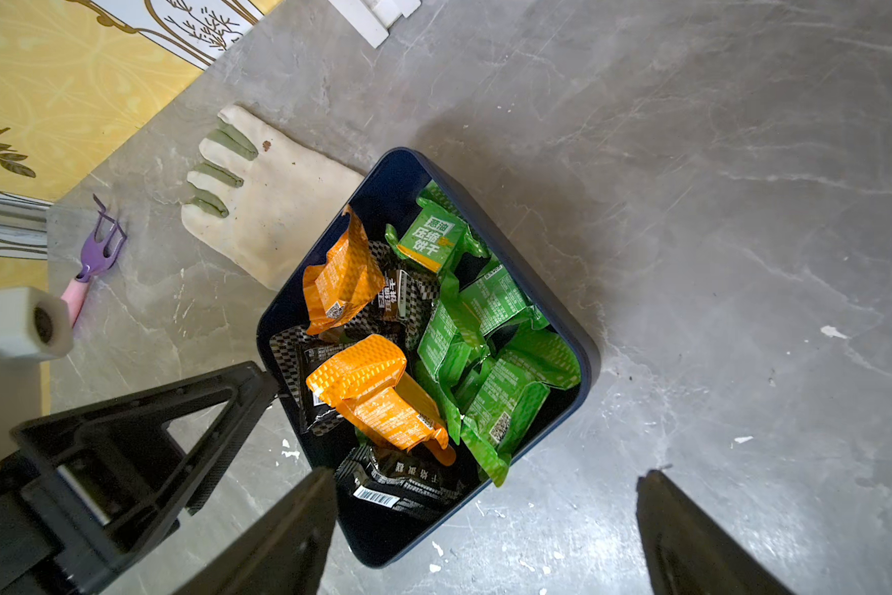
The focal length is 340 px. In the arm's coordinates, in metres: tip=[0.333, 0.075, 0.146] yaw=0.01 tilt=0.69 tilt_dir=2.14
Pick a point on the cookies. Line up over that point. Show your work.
Cookies: at (373, 392)
Where the gripper would land: (548, 418)
Error right in the image ≈ -0.102 m
Error up in the image ≈ 0.006 m
Image right, in the arm's axes = (cos(yaw), sin(yaw)) = (cos(0.01), sin(0.01)) = (1.000, 0.010)
Image up, in the arm's axes = (-sin(yaw), cos(yaw)) = (-0.010, 1.000)
Move = error right × image right + error up × image up = -0.102 × (1.000, 0.010) + 0.006 × (-0.010, 1.000) = (-0.102, 0.005) m
Target = tip + move = (0.333, 0.075) + (-0.102, 0.005) = (0.231, 0.080) m
Distance to move = √((-0.102)² + 0.005²) = 0.102 m
Already lined up (within 0.02 m)? 0.102 ≥ 0.02, so no
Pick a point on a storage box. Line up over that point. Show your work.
Storage box: at (393, 172)
Where the gripper would land: (548, 418)
Error right in the image ≈ -0.107 m
Error up in the image ≈ 0.142 m
Image right, in the arm's axes = (cos(yaw), sin(yaw)) = (cos(0.01), sin(0.01)) = (1.000, 0.010)
Image up, in the arm's axes = (-sin(yaw), cos(yaw)) = (-0.010, 1.000)
Move = error right × image right + error up × image up = -0.107 × (1.000, 0.010) + 0.142 × (-0.010, 1.000) = (-0.108, 0.141) m
Target = tip + move = (0.333, 0.075) + (-0.108, 0.141) = (0.225, 0.216) m
Distance to move = √((-0.108)² + 0.141²) = 0.178 m
Already lined up (within 0.02 m)? 0.178 ≥ 0.02, so no
